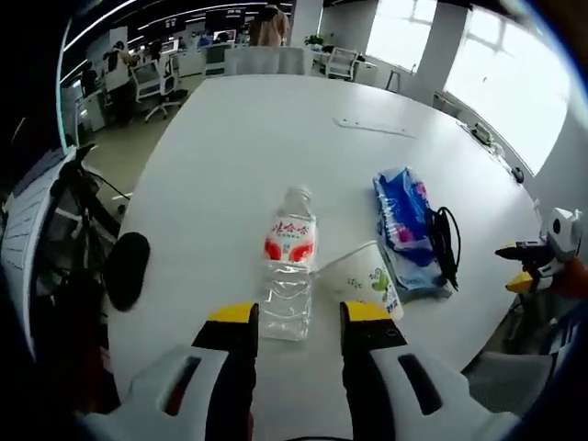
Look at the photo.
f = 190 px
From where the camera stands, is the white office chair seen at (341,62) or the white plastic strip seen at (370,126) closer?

white plastic strip

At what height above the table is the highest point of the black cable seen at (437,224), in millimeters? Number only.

62

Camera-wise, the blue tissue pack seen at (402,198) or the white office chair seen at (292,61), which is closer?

blue tissue pack

